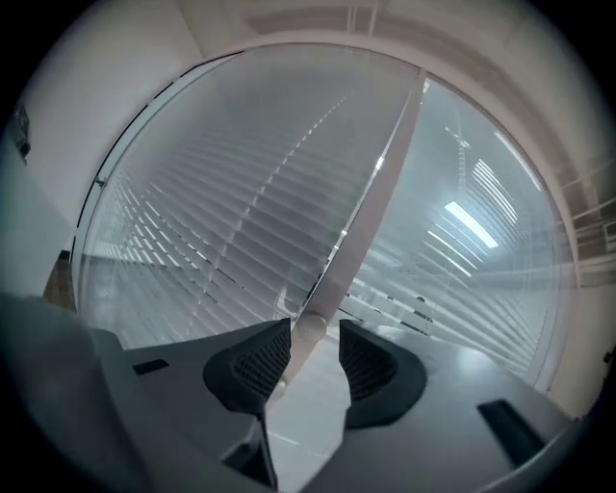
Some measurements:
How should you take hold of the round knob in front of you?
Centre it between your fingers and close them gently so it doesn't slip.
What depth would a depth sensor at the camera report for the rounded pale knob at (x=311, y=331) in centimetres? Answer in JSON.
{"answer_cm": 15.7}
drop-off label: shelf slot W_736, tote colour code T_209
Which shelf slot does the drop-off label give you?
The label gives shelf slot W_736.
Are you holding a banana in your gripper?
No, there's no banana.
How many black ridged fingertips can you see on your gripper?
Two.
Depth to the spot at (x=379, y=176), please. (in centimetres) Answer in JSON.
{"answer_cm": 19.9}
